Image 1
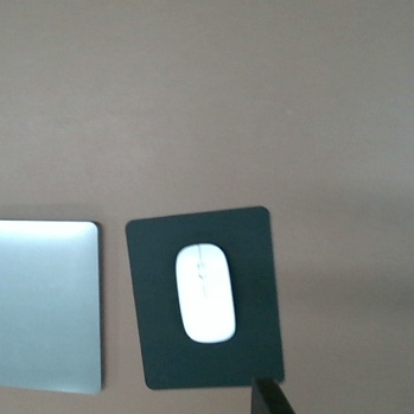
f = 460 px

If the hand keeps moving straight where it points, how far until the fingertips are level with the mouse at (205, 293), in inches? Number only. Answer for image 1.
13.5
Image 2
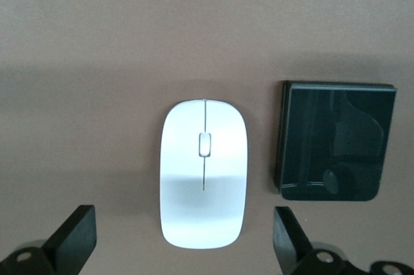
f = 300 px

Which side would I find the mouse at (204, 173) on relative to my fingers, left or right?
right
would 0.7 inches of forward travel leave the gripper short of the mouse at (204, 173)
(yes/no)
Yes
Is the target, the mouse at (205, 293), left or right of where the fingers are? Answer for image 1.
right
